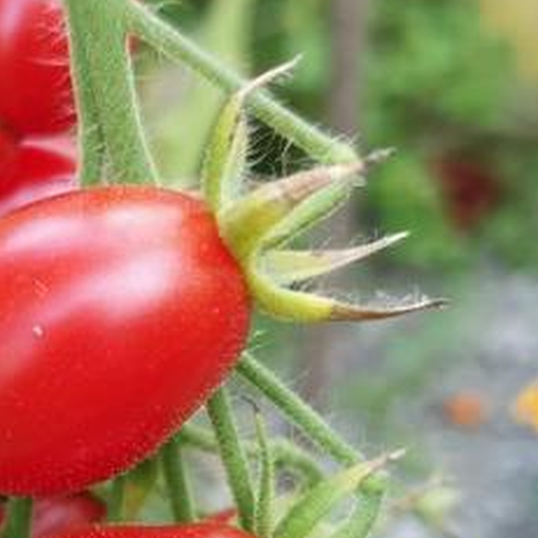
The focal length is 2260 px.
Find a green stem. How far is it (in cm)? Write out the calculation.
Position in the image: (234, 82)
Opposite edges: (126, 8), (355, 159)
Apparent size = √((355 - 126)² + (159 - 8)²) = 274 px
Real size ≈ 3.2 cm
Depth = focal length × real size / apparent size = 2260 × 3.2 / 274 = 26.4 cm
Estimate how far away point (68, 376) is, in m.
0.245
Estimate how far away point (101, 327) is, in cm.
24.4
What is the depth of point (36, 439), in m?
0.247
